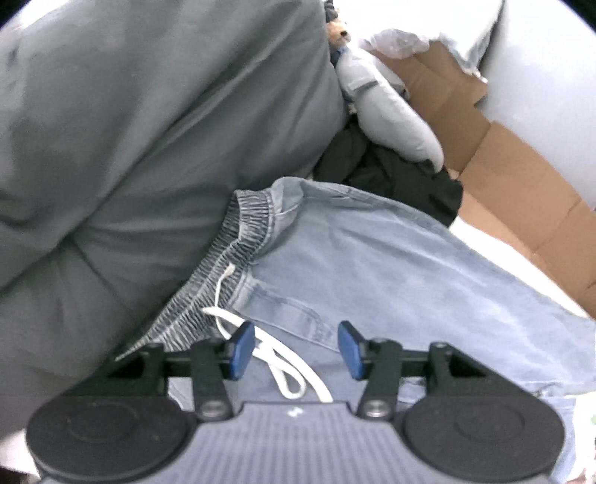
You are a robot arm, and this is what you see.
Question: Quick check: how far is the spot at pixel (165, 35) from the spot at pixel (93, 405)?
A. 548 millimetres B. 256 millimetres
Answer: B

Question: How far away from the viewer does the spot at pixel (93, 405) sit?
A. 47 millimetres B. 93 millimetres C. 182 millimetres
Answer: A

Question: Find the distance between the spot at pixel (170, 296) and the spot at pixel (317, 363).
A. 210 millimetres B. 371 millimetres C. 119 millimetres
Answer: A

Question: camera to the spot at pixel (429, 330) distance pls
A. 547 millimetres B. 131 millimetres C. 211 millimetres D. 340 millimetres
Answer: D

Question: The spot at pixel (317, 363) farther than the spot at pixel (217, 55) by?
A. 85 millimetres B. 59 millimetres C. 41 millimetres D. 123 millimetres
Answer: D

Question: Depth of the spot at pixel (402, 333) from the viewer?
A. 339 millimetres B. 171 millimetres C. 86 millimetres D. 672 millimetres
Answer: A

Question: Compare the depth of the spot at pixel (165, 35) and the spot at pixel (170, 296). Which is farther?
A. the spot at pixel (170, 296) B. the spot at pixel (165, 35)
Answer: A

